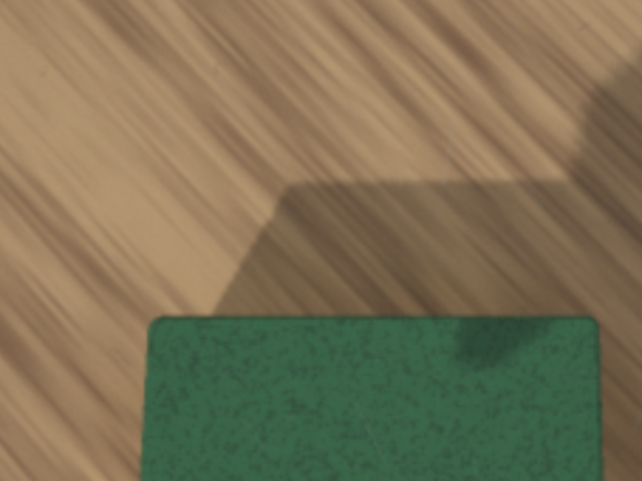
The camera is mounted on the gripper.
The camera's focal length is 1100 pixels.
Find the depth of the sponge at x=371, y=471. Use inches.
~8 in
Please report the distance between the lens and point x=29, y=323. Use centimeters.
~26 cm
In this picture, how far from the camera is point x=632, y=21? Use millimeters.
~253 mm
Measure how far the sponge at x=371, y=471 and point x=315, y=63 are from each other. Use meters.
~0.10 m
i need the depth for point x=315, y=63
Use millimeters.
~262 mm
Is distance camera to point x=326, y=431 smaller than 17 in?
Yes
